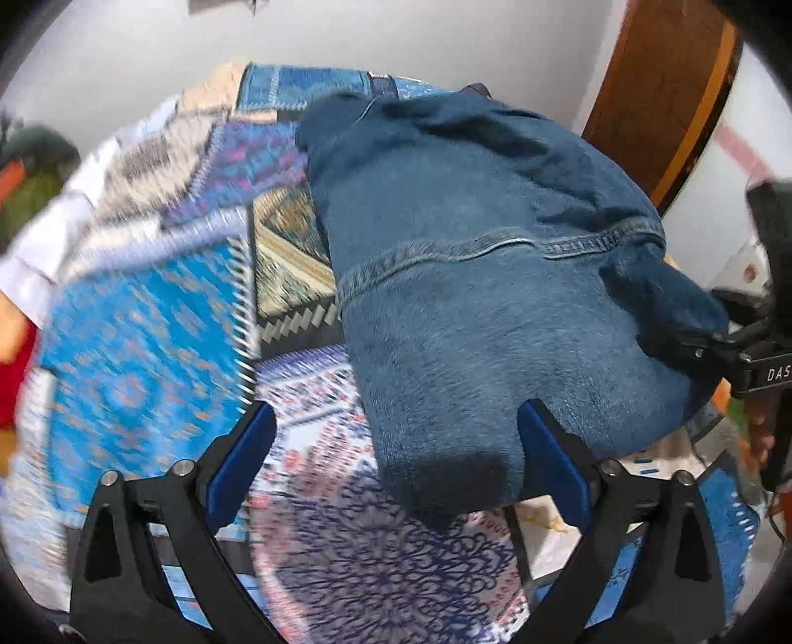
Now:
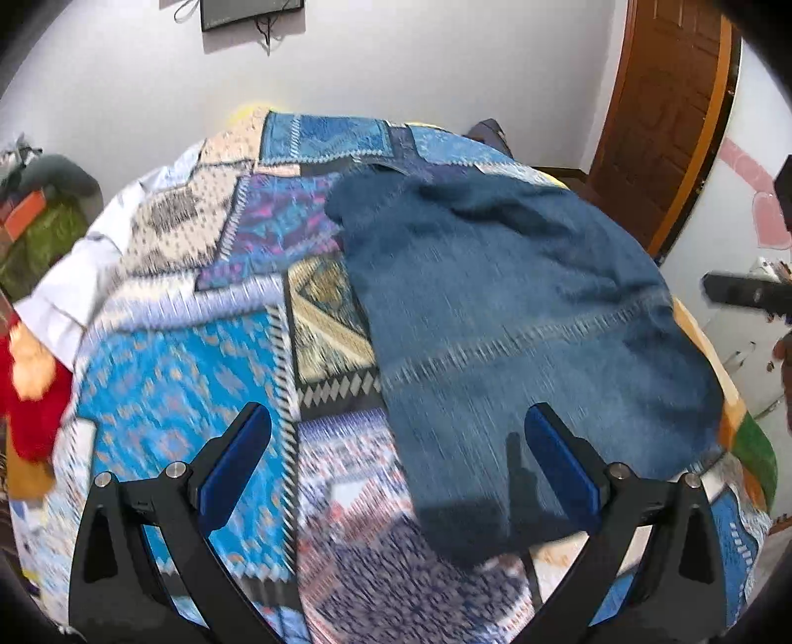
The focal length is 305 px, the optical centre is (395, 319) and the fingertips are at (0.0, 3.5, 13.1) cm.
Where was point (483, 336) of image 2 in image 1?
[448, 239]
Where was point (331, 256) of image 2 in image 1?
[299, 186]
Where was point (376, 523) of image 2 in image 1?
[335, 474]
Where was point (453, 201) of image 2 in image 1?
[420, 118]
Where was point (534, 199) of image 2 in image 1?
[507, 117]
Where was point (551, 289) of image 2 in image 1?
[523, 205]
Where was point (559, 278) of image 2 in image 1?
[532, 196]
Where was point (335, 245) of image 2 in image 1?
[304, 176]
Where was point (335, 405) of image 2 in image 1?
[295, 339]
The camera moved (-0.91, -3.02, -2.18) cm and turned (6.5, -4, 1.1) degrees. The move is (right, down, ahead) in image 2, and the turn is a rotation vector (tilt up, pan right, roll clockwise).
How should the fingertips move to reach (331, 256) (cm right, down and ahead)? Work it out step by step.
In image 1: (299, 186)
Lens distortion: too large to triangulate
Estimated depth ≈ 30.3 cm
Right of the camera ≈ -6.6 cm
Down from the camera ≈ -6.4 cm
From the fingertips = (right, down, depth) - fingertips = (-6.6, -6.4, 30.3) - (0.0, 3.5, 13.1) = (-6.6, -9.9, 17.2) cm
Would closing now pinch that exact spot? no
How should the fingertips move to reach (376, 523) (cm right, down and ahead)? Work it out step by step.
In image 1: (335, 474)
Lens distortion: too large to triangulate
Estimated depth ≈ 17.3 cm
Right of the camera ≈ -1.3 cm
Down from the camera ≈ 13.9 cm
From the fingertips = (right, down, depth) - fingertips = (-1.3, 13.9, 17.3) - (0.0, 3.5, 13.1) = (-1.3, 10.4, 4.2) cm
Would closing now pinch that exact spot? no
